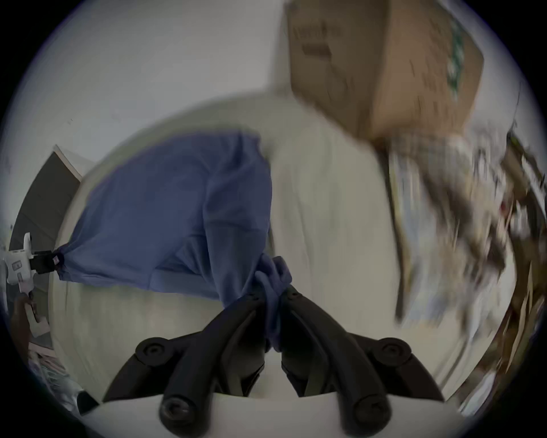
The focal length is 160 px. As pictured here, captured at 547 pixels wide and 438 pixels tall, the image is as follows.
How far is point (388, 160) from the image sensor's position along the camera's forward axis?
25.0cm

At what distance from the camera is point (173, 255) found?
181 mm

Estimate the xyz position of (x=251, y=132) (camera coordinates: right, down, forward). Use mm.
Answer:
(-50, -193, 325)

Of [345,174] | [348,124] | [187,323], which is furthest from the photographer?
[348,124]

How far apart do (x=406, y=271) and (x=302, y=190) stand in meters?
0.184

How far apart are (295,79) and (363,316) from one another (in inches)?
32.87

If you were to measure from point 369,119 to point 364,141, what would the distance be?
0.052 meters

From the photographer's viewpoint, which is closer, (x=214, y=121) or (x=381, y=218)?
(x=381, y=218)

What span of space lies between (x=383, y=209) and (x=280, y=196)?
0.157m

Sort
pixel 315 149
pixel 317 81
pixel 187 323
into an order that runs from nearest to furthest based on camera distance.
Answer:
pixel 187 323
pixel 315 149
pixel 317 81

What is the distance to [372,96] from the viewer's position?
218 millimetres

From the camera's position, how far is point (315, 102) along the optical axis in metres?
0.422

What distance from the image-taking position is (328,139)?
30.3 centimetres

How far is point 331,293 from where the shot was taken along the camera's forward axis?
0.521ft

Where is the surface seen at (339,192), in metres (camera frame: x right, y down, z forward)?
(0.100, -0.041, 0.228)

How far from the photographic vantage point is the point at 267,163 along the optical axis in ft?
0.881

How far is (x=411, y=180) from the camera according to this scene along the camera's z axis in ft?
0.643

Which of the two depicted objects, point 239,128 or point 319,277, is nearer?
point 319,277

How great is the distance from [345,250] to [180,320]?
22.3 centimetres

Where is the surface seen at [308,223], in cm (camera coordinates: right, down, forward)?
(4.5, 0.5, 20.7)

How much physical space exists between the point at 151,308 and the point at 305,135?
418 millimetres

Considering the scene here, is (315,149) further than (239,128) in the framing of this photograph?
No

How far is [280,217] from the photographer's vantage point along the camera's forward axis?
8.47 inches
